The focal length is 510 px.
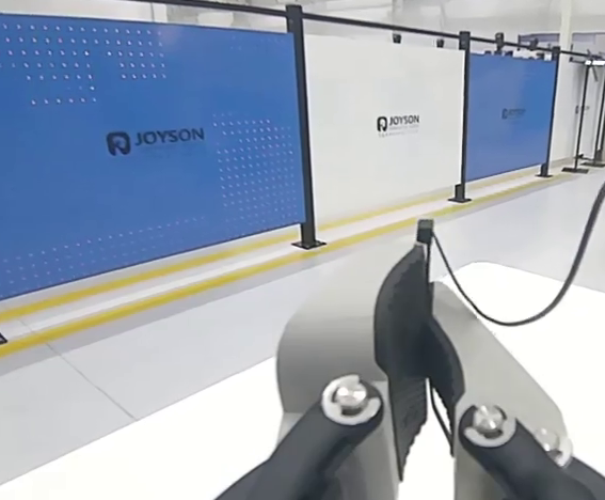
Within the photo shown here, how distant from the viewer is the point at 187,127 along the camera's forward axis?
228.1 centimetres

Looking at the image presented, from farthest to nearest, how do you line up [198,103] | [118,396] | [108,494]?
[198,103], [118,396], [108,494]

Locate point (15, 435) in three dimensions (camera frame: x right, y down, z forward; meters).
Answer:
(-0.754, 0.492, 1.479)

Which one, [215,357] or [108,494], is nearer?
[108,494]

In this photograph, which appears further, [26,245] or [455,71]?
[455,71]

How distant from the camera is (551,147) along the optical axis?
13.252 feet

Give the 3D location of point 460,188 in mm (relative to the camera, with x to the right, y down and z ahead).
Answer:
(1109, -443, 3522)

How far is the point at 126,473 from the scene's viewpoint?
417 millimetres

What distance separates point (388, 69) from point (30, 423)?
7.670 ft

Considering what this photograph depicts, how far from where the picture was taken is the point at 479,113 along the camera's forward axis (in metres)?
3.44

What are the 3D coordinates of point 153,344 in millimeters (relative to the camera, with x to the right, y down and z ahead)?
(-510, 330, 1893)

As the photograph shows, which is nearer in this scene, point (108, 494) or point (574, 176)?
point (108, 494)

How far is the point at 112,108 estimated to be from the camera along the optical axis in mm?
2107

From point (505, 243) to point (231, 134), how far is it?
4.858 feet

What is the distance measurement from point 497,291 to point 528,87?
3.56 m

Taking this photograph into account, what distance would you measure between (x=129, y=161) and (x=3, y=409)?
3.278 ft

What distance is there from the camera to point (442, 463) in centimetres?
38.2

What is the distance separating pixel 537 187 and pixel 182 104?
2.80 meters

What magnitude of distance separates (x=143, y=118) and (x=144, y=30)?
0.32 m

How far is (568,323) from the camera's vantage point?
1.890 ft

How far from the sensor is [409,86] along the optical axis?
3.00m

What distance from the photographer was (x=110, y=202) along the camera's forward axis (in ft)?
7.16

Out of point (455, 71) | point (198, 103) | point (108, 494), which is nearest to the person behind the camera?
point (108, 494)
